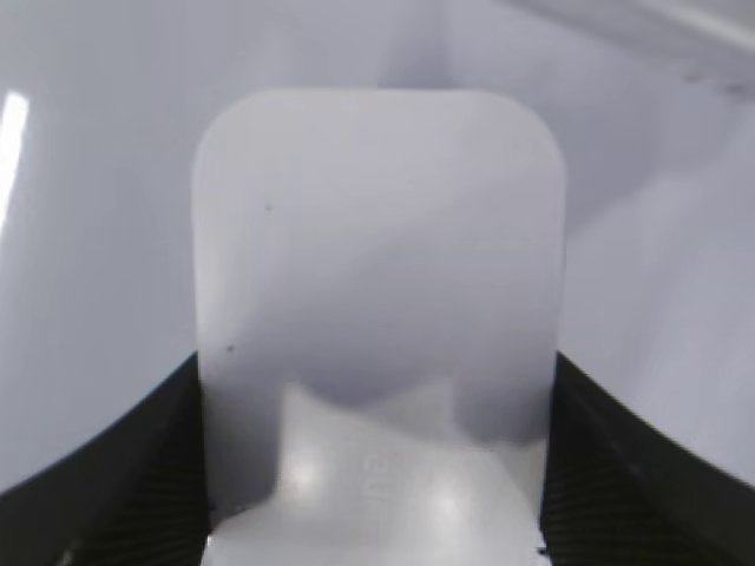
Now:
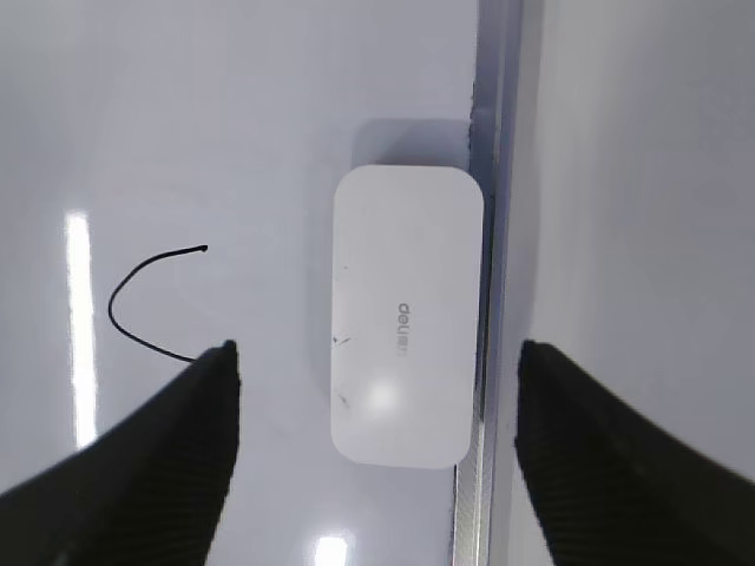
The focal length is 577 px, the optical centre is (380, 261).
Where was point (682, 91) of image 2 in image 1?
out of view
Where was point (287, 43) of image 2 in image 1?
out of view
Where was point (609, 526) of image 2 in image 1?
on the gripper
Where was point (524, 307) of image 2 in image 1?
out of view
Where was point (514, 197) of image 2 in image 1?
out of view
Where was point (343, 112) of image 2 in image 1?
out of view
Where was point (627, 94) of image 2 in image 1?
out of view
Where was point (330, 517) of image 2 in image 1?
out of view
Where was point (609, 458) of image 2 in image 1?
on the gripper
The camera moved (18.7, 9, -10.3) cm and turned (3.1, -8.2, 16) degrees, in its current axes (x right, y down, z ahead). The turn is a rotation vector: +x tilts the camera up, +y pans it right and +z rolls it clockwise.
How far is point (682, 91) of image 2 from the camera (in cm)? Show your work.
Same point in image 1: out of view, so can't triangulate
Depth: about 24.8 cm
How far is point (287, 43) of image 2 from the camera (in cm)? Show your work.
Same point in image 1: out of view, so can't triangulate
Depth: about 25.1 cm
